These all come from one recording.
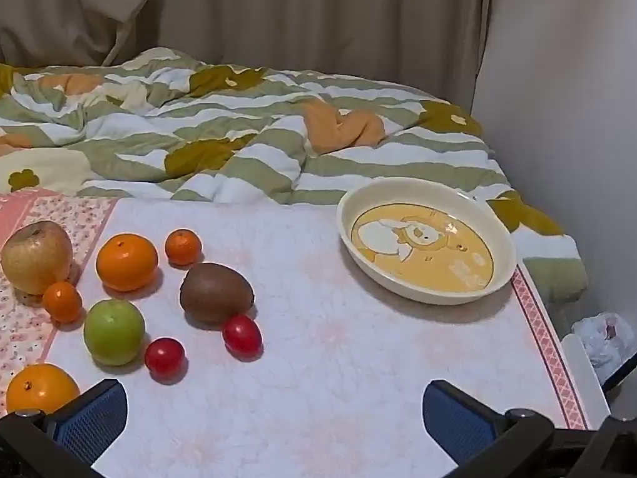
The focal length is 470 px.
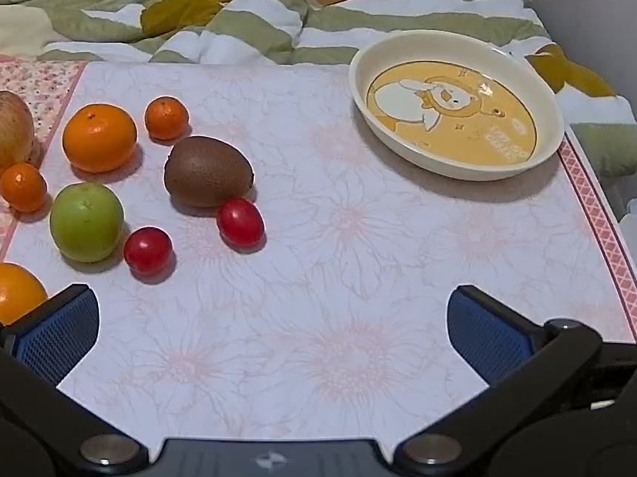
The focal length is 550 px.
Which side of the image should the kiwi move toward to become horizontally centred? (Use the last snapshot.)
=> Right.
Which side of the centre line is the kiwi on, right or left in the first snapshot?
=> Left.
